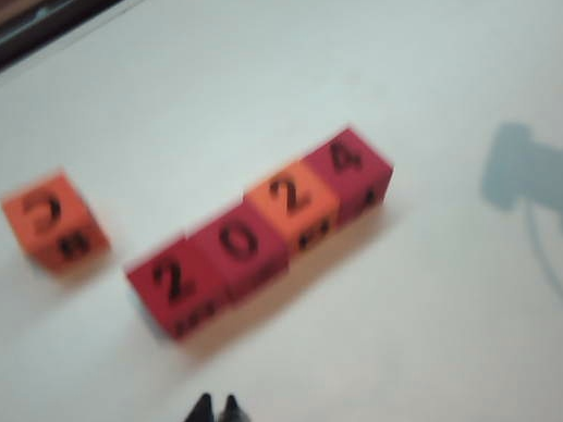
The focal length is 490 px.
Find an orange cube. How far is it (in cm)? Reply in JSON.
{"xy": [56, 228], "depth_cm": 34.8}
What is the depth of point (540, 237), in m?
0.383
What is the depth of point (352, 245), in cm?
38.6
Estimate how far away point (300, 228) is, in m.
0.340
